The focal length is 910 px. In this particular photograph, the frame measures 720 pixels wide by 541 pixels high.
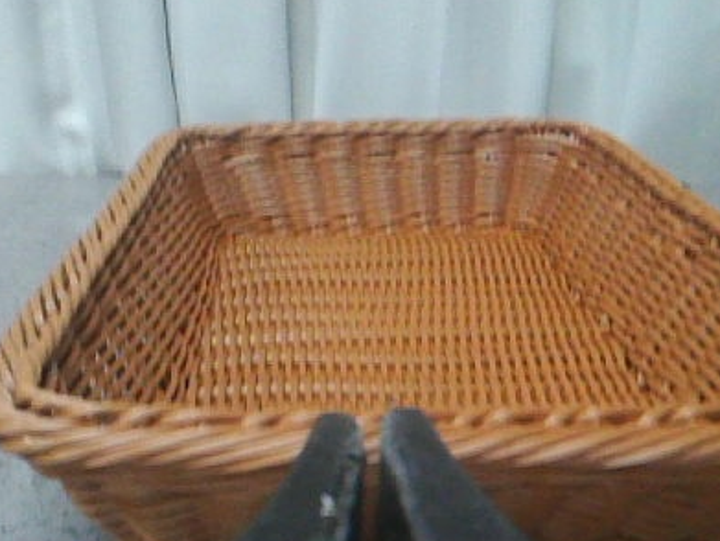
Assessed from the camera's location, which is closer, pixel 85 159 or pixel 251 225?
pixel 251 225

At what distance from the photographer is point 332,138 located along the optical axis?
0.506 metres

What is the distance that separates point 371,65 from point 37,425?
1.598 feet

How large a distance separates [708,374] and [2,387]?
0.223 metres

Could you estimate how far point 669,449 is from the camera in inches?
7.85

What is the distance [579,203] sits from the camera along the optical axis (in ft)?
1.534

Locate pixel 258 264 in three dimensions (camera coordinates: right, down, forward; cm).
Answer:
(-5.1, -0.3, 45.8)

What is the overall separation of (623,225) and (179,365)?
20.7 centimetres

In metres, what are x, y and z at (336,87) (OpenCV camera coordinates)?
(-0.017, -0.132, 0.650)

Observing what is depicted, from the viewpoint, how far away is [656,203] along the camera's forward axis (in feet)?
1.276

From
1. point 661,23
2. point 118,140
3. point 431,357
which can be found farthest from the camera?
point 118,140

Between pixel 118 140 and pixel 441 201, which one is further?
pixel 118 140

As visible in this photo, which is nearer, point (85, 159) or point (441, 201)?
point (441, 201)

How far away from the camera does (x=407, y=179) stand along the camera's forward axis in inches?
20.15

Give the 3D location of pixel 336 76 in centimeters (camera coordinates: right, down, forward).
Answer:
(-1.7, -13.9, 64.7)

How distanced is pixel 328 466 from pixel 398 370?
25.7 centimetres

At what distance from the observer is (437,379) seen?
34.2cm

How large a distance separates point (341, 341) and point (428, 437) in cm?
27.2

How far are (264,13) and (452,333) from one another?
0.332 meters

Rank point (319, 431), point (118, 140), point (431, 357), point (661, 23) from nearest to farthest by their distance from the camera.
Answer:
point (319, 431) < point (431, 357) < point (661, 23) < point (118, 140)

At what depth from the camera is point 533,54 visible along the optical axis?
0.646m

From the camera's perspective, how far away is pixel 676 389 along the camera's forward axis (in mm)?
324

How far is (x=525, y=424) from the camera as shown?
0.205 meters
